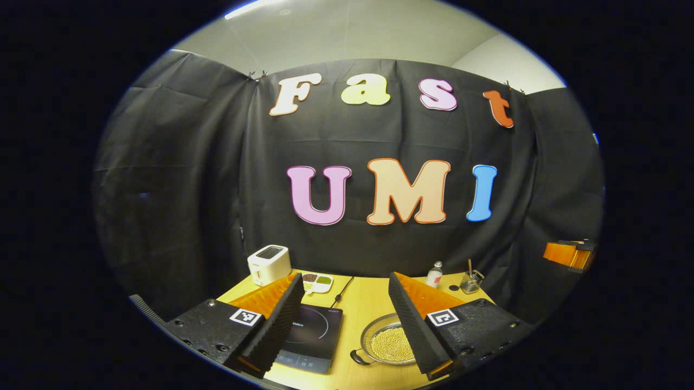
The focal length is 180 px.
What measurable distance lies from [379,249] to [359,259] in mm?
106

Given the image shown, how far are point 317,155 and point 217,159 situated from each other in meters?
0.530

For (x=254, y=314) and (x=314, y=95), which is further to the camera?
(x=314, y=95)

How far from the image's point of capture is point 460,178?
0.623 m

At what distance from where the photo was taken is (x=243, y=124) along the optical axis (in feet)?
2.556

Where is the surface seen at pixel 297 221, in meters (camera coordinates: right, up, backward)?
(-0.230, -0.122, -0.774)

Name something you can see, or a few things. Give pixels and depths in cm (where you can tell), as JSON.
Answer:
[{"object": "small bottle", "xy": [434, 274], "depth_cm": 53.4}, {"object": "wooden table", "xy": [364, 308], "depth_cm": 51.5}, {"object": "glass jar", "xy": [470, 281]}, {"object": "cable", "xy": [338, 297]}, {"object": "white toaster", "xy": [268, 264], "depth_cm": 59.5}, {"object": "black induction cooktop", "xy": [311, 335]}]

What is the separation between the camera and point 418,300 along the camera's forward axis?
0.293ft

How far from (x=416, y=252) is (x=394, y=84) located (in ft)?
2.917

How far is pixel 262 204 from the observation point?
800 millimetres

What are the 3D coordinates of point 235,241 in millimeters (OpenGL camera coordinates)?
(-644, -282, -819)

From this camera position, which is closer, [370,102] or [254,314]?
[254,314]

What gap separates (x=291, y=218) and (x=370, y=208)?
367 millimetres

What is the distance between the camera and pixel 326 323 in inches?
15.19

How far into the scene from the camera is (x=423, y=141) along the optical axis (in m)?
0.629

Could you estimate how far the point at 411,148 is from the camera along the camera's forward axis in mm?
643

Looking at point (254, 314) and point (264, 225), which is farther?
point (264, 225)

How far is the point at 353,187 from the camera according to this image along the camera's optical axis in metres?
0.703
